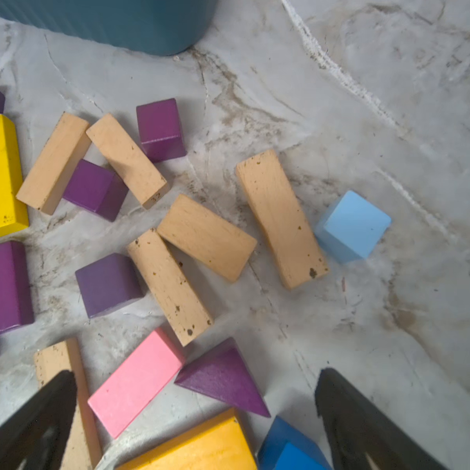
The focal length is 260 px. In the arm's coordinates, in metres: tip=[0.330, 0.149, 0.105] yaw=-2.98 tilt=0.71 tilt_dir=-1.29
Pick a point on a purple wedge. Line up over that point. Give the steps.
Purple wedge: at (224, 382)
Spot straight below the gripper: (211, 348)
Offset right in the picture ≈ 0.008 m
Offset up in the picture ≈ -0.015 m
Picture right, in the arm's axes = (cos(yaw), sin(yaw)) = (cos(-2.98), sin(-2.98)) = (-0.987, -0.161)
Picture up, in the arm's axes = (-sin(yaw), cos(yaw)) = (0.161, -0.987)
Move = offset right × picture right + offset up × picture up = 0.008 × (-0.987, -0.161) + (-0.015) × (0.161, -0.987) = (-0.010, 0.014) m
Target = tip + move = (0.330, 0.149) + (-0.010, 0.014) = (0.320, 0.163) m
Distance to move = √((-0.010)² + 0.014²) = 0.017 m
Already lined up (within 0.02 m)? 0.017 < 0.02, so yes
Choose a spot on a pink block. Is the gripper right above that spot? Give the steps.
Pink block: at (136, 382)
Spot straight below the gripper: (211, 348)
Offset right in the picture ≈ -0.048 m
Offset up in the picture ≈ -0.021 m
Picture right, in the arm's axes = (cos(yaw), sin(yaw)) = (cos(-2.98), sin(-2.98)) = (-0.987, -0.161)
Picture up, in the arm's axes = (-sin(yaw), cos(yaw)) = (0.161, -0.987)
Move = offset right × picture right + offset up × picture up = -0.048 × (-0.987, -0.161) + (-0.021) × (0.161, -0.987) = (0.044, 0.028) m
Target = tip + move = (0.330, 0.149) + (0.044, 0.028) = (0.374, 0.177) m
Distance to move = √(0.044² + 0.028²) = 0.052 m
Lined up (within 0.02 m)? 0.052 ≥ 0.02, so no
